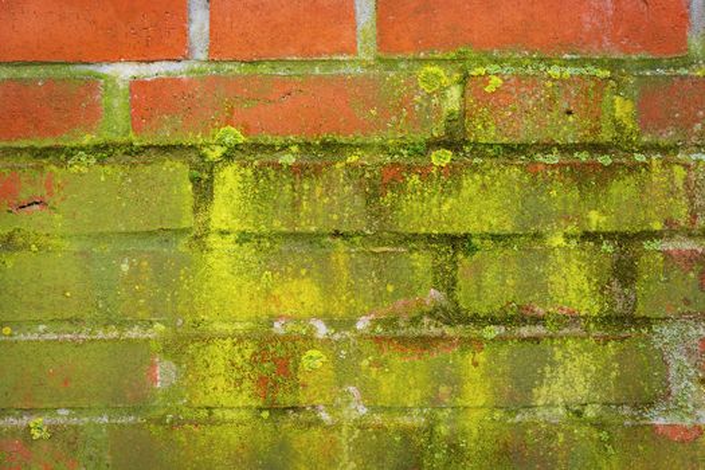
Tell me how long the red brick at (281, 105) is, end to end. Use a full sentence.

End to end, the red brick at (281, 105) spans about 8.3 in.

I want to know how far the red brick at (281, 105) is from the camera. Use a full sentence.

The camera sees the red brick at (281, 105) at a depth of 25.9 in.

